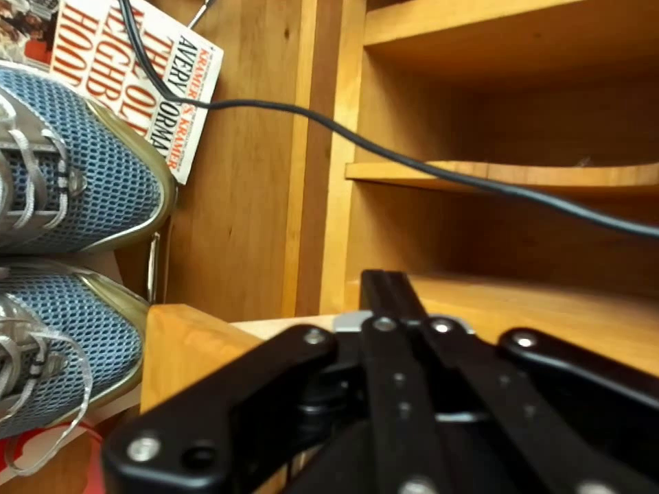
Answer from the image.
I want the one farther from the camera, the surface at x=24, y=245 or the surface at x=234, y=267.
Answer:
the surface at x=234, y=267
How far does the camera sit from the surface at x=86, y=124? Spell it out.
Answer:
twenty-six centimetres
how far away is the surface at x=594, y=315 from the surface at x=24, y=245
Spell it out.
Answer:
twenty-eight centimetres
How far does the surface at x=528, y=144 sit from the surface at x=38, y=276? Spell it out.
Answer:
thirty-two centimetres
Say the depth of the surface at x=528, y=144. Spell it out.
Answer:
thirty-six centimetres
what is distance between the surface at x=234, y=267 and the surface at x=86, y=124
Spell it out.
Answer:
nineteen centimetres
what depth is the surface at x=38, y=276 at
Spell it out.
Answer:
twenty-six centimetres
